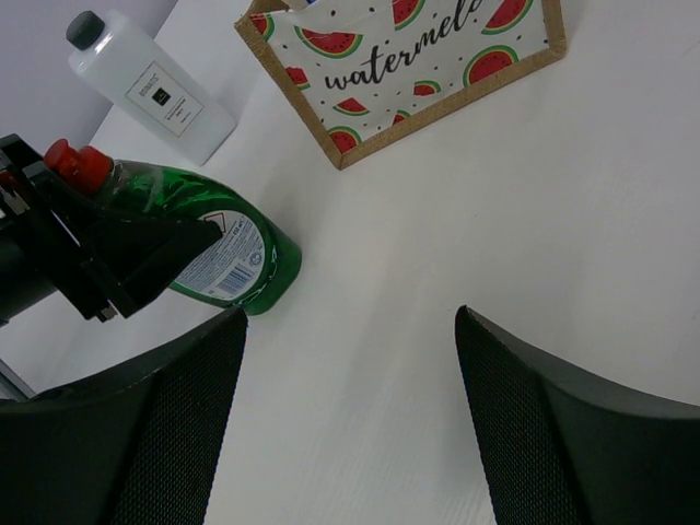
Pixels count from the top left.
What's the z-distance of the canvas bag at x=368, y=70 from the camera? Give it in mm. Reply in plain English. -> Approximately 332 millimetres.
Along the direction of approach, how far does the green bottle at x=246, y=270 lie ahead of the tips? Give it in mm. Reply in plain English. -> Around 130 millimetres forward.
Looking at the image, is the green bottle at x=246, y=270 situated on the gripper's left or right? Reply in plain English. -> The green bottle at x=246, y=270? left.
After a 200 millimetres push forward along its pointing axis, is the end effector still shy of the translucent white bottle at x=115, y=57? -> yes
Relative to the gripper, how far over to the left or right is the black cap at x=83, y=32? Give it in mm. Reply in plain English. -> I'd say 247 millimetres to the left.
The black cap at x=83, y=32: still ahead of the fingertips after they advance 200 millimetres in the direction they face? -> yes
